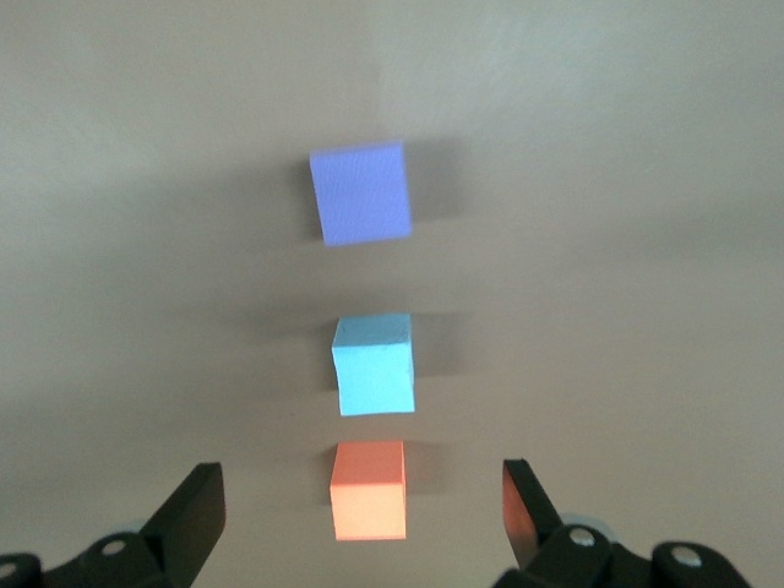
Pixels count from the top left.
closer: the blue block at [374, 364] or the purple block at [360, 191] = The purple block
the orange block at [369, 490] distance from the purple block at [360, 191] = 9.8 inches
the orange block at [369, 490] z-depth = 15.6 inches
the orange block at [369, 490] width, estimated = 2.5 inches
